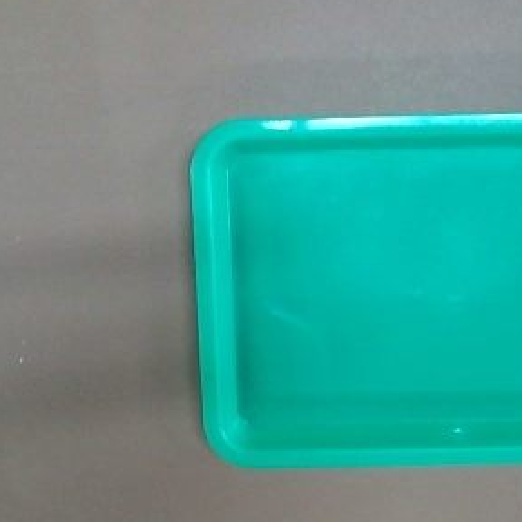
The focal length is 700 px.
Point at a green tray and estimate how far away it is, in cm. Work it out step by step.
Pixel: (425, 283)
Edges: (423, 117), (431, 463)
Span in pixels = √((431 − 423)² + (463 − 117)²) = 346 px
Actual span ≈ 26.0 cm
Distance = focal length × actual span / span in pixels = 700 × 26.0 / 346 = 52.6 cm
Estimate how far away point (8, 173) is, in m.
0.53
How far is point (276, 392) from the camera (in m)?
0.56
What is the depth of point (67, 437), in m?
0.57
